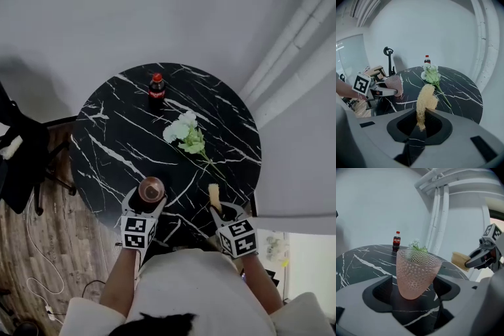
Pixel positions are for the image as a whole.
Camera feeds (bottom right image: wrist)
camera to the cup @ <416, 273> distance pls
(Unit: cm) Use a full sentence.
The camera sees the cup @ <416, 273> at a depth of 5.4 cm.
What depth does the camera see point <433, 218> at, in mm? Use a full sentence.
Point <433, 218> is at a depth of 684 mm.
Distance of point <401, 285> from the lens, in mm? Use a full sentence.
Seen from the camera, point <401, 285> lies at a depth of 67 mm.
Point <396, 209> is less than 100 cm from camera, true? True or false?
true
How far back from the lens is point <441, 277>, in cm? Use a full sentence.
From the viewpoint of this photo, point <441, 277> is 6.7 cm away.
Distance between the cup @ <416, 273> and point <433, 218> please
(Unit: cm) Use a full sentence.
Between the cup @ <416, 273> and point <433, 218>, the distance is 86.5 cm.
